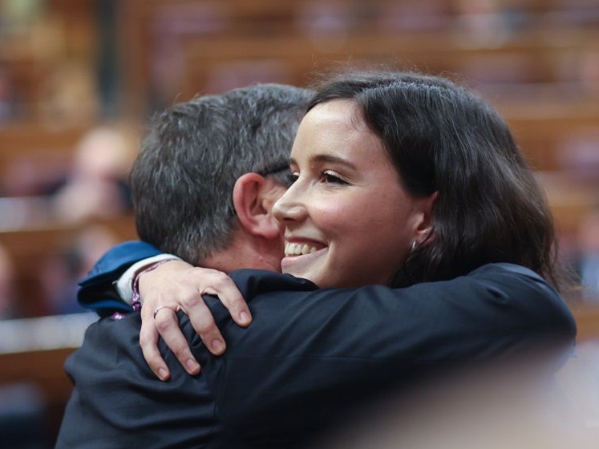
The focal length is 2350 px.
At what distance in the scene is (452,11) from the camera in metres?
9.62

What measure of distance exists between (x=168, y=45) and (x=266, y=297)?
25.9 ft

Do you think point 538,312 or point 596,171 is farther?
point 596,171

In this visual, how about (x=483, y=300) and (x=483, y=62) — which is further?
(x=483, y=62)

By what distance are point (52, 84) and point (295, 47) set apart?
4.26ft

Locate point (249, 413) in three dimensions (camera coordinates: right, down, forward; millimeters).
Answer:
(-33, 124, 1544)

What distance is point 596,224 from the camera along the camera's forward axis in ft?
20.9

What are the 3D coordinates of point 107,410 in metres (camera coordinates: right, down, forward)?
(-0.14, 0.13, 1.66)

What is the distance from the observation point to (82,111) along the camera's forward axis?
28.7 feet

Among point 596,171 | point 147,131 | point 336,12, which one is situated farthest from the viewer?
point 336,12

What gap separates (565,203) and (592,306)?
3.70ft

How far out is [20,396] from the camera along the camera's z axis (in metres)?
4.74

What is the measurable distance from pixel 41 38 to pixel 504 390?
8554mm

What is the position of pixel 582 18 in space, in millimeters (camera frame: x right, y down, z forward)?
(1122, -819, 9296)

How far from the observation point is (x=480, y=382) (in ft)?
5.13

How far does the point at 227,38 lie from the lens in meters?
9.35

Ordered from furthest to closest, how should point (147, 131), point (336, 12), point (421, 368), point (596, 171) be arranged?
point (336, 12)
point (596, 171)
point (147, 131)
point (421, 368)

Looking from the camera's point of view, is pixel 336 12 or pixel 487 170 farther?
pixel 336 12

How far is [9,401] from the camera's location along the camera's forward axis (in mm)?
4701

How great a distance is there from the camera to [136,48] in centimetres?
972

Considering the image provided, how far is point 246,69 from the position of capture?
8.37 m

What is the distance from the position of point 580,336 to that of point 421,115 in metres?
3.79

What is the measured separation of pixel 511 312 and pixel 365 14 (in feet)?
26.0
